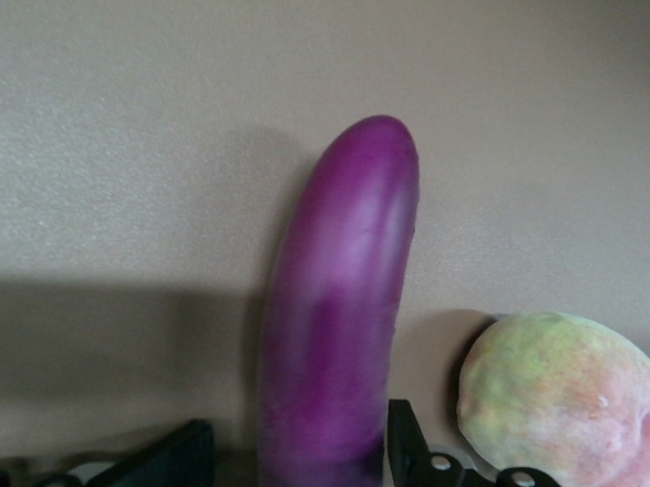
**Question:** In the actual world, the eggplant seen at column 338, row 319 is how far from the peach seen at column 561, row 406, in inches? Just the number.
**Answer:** 3.4

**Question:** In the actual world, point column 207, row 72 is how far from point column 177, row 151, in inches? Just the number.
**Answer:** 1.1

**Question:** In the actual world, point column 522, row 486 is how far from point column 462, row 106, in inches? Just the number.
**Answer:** 6.0

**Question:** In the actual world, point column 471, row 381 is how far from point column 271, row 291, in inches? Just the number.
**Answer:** 3.7

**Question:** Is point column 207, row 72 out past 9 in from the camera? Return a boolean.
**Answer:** False

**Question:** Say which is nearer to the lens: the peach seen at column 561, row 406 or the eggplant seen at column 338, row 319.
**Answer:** eggplant

